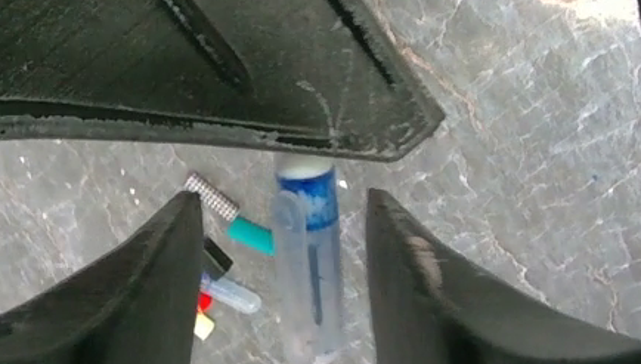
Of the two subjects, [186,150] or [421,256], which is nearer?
[421,256]

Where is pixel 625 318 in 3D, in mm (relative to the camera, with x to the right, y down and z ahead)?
(163, 72, 357)

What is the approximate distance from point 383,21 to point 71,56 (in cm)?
23.8

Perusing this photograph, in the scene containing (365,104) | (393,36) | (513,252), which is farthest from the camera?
(513,252)

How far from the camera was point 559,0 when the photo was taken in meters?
0.291

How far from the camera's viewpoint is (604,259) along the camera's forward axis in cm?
34.4

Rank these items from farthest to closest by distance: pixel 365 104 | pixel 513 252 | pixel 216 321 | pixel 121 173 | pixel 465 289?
pixel 216 321
pixel 121 173
pixel 513 252
pixel 365 104
pixel 465 289

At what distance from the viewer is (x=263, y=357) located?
42.5 cm

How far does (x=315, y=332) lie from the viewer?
13.3 cm

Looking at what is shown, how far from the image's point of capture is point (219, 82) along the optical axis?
101 mm

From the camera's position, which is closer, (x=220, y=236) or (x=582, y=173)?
(x=582, y=173)

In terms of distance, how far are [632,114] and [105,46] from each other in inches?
11.02

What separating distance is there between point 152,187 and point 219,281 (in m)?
0.072

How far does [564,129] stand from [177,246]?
0.848 feet

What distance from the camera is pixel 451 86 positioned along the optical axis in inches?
12.58

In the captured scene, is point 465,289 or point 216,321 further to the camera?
point 216,321

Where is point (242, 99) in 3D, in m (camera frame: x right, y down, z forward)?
(-0.013, -0.013, 0.104)

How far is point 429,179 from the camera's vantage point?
1.131ft

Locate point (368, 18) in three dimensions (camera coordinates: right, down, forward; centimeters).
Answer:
(0.8, -2.7, 10.4)

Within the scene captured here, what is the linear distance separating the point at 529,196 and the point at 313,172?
244 mm

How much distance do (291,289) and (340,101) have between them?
0.042 meters

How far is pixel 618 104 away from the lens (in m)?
0.307

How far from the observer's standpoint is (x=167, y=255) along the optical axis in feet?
0.333
